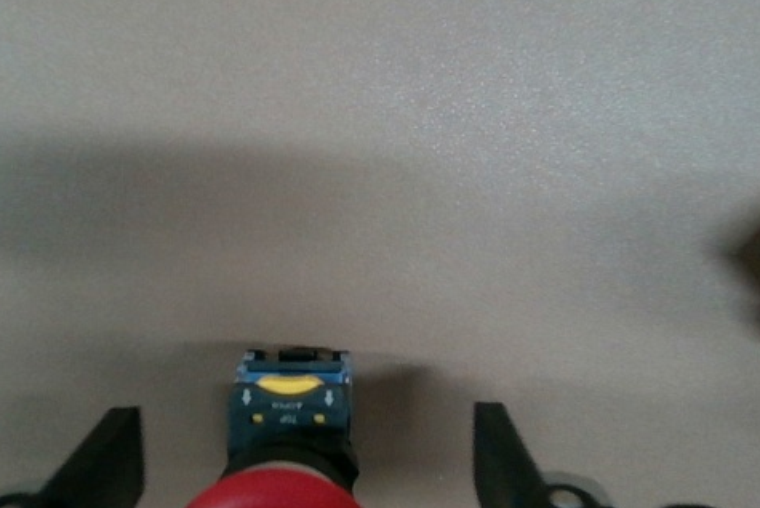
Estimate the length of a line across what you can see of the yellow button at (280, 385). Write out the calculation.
Actual span ≈ 1.4 cm
Opposite edges: (258, 385), (322, 385)
Span in the image = 322 - 258 = 64 px
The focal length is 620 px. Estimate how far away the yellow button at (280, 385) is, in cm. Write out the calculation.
Depth = focal length * actual span / span in the image = 620 * 1.4 / 64 = 13.6 cm
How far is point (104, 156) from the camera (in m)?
0.17
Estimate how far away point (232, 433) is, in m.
0.14
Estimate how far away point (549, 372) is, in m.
0.18
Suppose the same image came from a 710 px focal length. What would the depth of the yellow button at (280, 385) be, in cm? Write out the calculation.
Depth = focal length * actual span / span in the image = 710 * 1.4 / 64 = 15.5 cm
